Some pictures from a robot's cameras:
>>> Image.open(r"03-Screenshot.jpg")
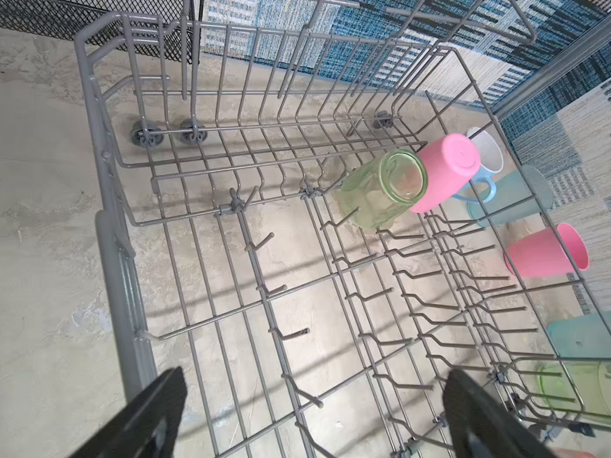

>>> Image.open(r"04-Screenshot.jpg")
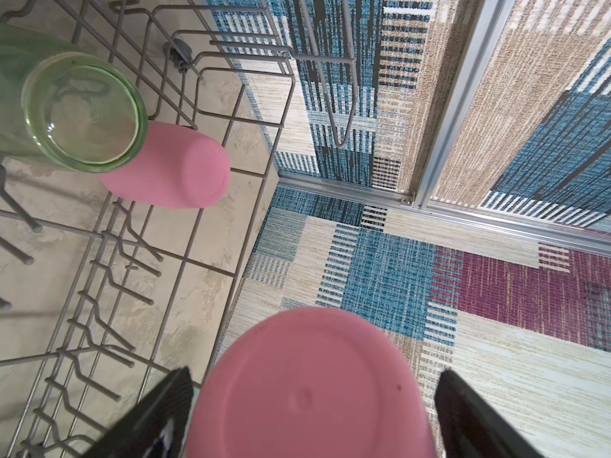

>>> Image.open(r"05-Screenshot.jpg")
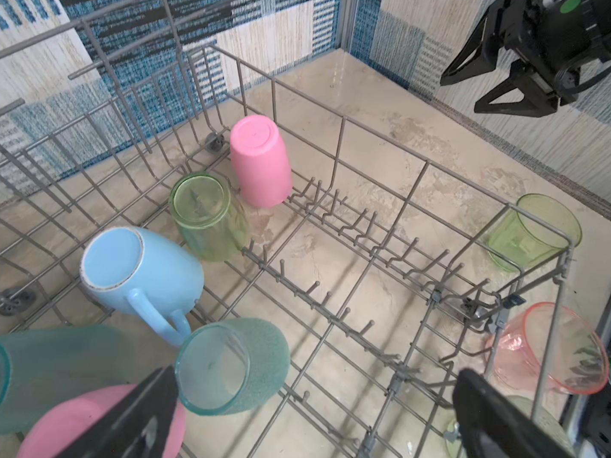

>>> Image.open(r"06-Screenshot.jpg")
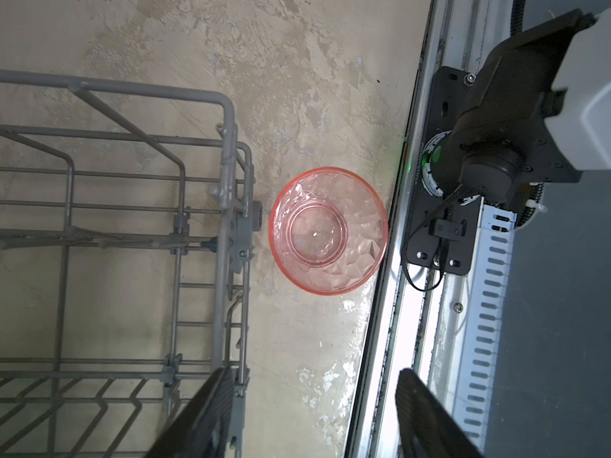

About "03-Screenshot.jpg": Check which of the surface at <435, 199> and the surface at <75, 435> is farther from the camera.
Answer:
Of the surface at <435, 199> and the surface at <75, 435>, the camera is farther from the surface at <435, 199>.
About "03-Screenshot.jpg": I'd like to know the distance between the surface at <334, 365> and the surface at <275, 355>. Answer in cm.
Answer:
A string stretched from the surface at <334, 365> to the surface at <275, 355> would measure 7.5 centimetres.
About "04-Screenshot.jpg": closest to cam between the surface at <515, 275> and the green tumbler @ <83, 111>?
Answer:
When the surface at <515, 275> and the green tumbler @ <83, 111> are compared by distance to the camera, the closer is the green tumbler @ <83, 111>.
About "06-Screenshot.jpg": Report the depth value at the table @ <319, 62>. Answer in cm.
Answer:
The table @ <319, 62> sits 29.7 centimetres from the camera.
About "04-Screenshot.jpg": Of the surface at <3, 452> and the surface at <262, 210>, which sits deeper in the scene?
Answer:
Of the two, the surface at <3, 452> and the surface at <262, 210>, the farther is the surface at <262, 210>.
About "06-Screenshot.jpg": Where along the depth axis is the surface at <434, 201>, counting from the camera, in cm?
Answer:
The camera depth at the surface at <434, 201> is 29.0 centimetres.
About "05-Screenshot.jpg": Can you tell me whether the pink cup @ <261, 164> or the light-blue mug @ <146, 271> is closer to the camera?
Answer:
Of the pink cup @ <261, 164> and the light-blue mug @ <146, 271>, the camera is closer to the light-blue mug.
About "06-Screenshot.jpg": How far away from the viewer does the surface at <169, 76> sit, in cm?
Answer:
The camera sees the surface at <169, 76> at a depth of 28.8 centimetres.
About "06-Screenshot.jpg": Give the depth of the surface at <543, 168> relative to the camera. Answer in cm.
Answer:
The range from the camera to the surface at <543, 168> is 15.9 centimetres.
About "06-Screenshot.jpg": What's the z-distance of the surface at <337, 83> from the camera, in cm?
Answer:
The surface at <337, 83> is at a depth of 29.8 centimetres.
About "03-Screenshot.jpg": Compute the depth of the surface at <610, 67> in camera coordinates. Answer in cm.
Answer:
Looking through the camera, the surface at <610, 67> is about 57.6 centimetres away.
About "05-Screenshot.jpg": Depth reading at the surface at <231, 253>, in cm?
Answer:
Relative to the camera, the surface at <231, 253> sits at a depth of 36.8 centimetres.
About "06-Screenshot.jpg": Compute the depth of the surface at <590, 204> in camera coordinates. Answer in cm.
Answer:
The camera's distance to the surface at <590, 204> comes out to 30.6 centimetres.
